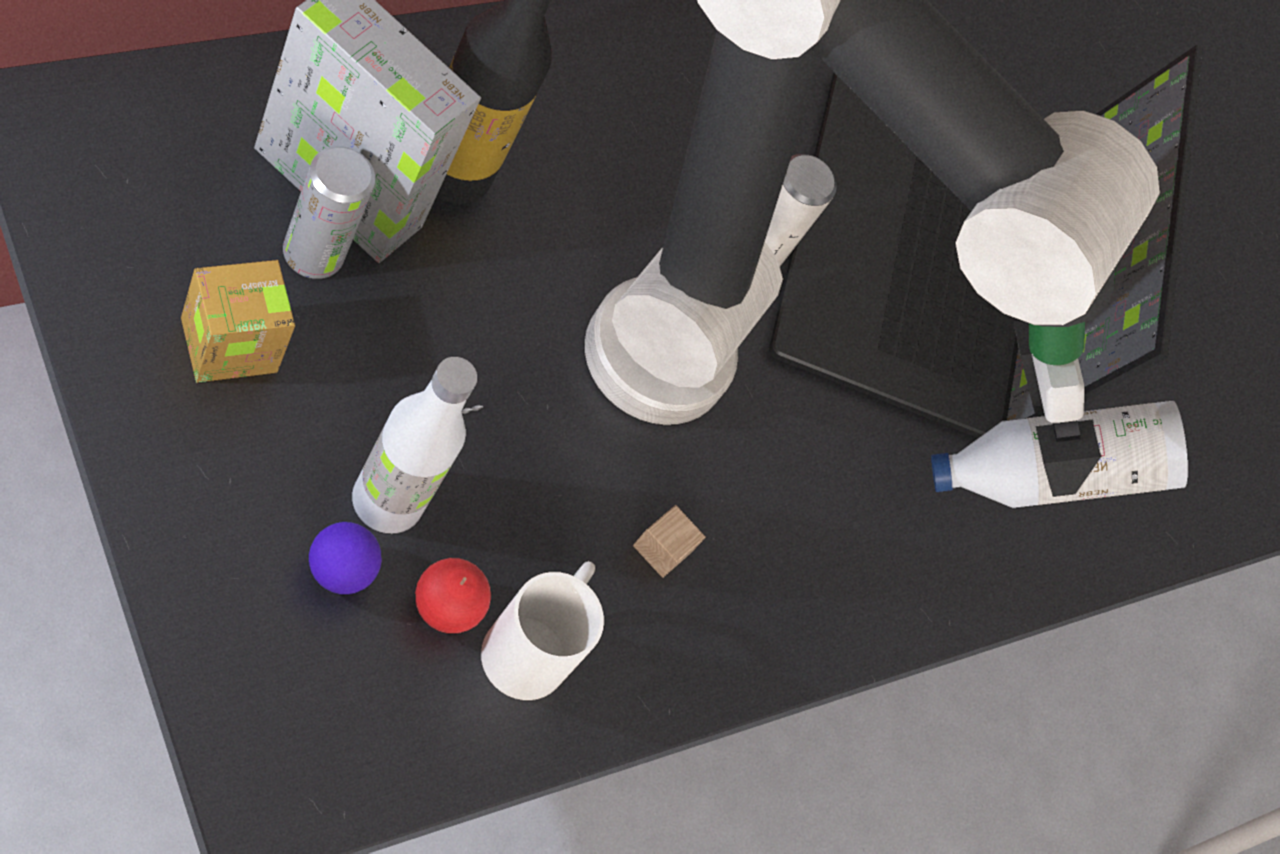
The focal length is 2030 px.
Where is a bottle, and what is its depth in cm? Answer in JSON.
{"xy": [1122, 468], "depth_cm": 157.7}
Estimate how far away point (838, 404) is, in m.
1.86
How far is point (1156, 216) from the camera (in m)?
1.82
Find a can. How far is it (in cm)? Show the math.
Pixel: (328, 211)
Endpoints: (298, 202), (358, 223)
Size in pixels = √((358 − 298)² + (223 − 202)²) = 64 px
Actual size ≈ 5.1 cm
Depth = focal length × actual size ÷ size in pixels = 2030 × 5.1 ÷ 64 = 161.8 cm
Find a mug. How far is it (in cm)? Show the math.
Pixel: (550, 627)
Endpoints: (495, 686), (586, 585)
Size in pixels = √((586 − 495)² + (686 − 585)²) = 136 px
Actual size ≈ 11.3 cm
Depth = focal length × actual size ÷ size in pixels = 2030 × 11.3 ÷ 136 = 168.7 cm
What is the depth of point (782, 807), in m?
2.41
